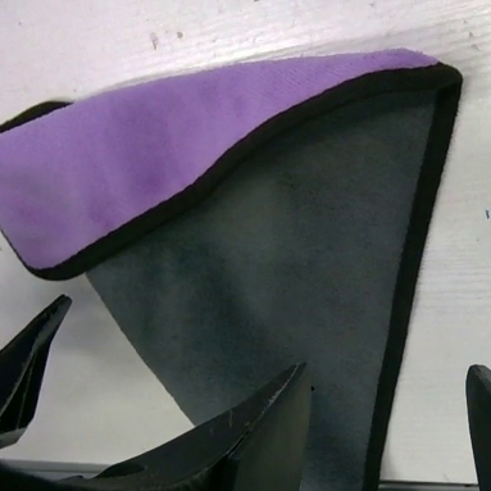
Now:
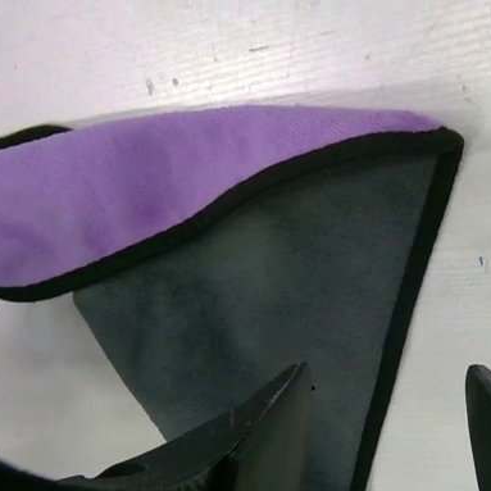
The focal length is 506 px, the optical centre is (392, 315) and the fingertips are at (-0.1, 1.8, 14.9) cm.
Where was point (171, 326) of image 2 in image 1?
[179, 293]
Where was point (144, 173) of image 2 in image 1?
[143, 143]
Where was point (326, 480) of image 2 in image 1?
[342, 445]
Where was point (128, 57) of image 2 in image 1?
[132, 10]
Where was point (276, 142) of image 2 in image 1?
[272, 95]
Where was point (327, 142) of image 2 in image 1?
[324, 88]
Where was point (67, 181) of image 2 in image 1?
[70, 157]
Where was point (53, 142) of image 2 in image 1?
[54, 119]
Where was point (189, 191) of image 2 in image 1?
[188, 157]
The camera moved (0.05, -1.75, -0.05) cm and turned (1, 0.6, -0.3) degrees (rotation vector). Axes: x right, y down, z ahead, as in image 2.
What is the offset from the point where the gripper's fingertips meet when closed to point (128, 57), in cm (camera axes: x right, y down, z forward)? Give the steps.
In image 1: (132, 10)
Lens distortion: small
Without the rotation = (132, 10) rotated by (-1, -0.6, 0.3) degrees = (130, 19)
Parallax in y = 19 - 57 = -38 px
Pixels from centre = 19 - 315 = -296 px
Depth = (focal length * move down - pixels from centre * move ahead) / parallax = (506 * (-1.75) - (-296) * (-0.05)) / (-38) = (-885.5 - 14.8) / (-38) = -900.3 / (-38) = 23.7 cm
Right of the camera ~ -12.6 cm
Down from the camera ~ -12.3 cm
Offset = (right, down, depth) - fingertips = (-12.6, -12.3, 23.7) - (-0.1, 1.8, 14.9) = (-12.5, -14.1, 8.8) cm
Would the fingertips close on that exact spot? no
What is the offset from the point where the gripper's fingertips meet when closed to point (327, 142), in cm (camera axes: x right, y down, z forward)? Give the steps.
In image 1: (324, 88)
Lens distortion: small
Without the rotation = (324, 88) rotated by (-1, -0.6, 0.3) degrees = (320, 98)
Parallax in y = 98 - 142 = -44 px
Pixels from centre = 98 - 315 = -217 px
Depth = (focal length * move down - pixels from centre * move ahead) / parallax = (506 * (-1.75) - (-217) * (-0.05)) / (-44) = (-885.5 - 10.85) / (-44) = -896.35 / (-44) = 20.4 cm
Right of the camera = (x - centre x) * depth / focal length = (327 - 392) * 20.4 / 506 = -2.6 cm
Down from the camera = (y - centre y) * depth / focal length = (142 - 315) * 20.4 / 506 = -7.0 cm
Offset = (right, down, depth) - fingertips = (-2.6, -7.0, 20.4) - (-0.1, 1.8, 14.9) = (-2.5, -8.8, 5.5) cm
Would the fingertips close on that exact spot? no
